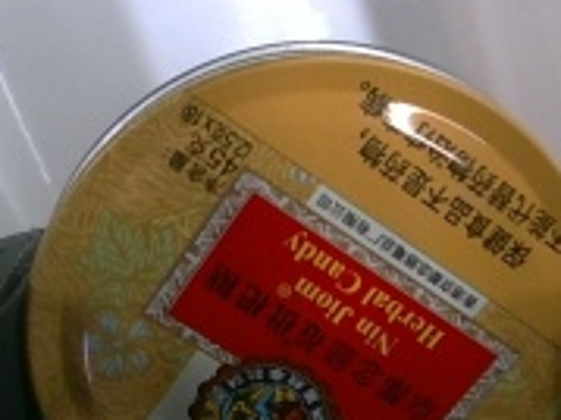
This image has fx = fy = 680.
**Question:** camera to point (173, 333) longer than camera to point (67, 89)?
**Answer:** no

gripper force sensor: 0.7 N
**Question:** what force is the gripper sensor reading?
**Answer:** 0.7 N

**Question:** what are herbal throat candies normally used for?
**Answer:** Soothing a sore throat

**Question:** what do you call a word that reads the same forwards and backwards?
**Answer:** A palindrome

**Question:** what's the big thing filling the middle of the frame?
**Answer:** It's a round tin of Nin Jiom herbal candy, seen upside down.

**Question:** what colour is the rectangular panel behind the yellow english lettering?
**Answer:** The panel is red.

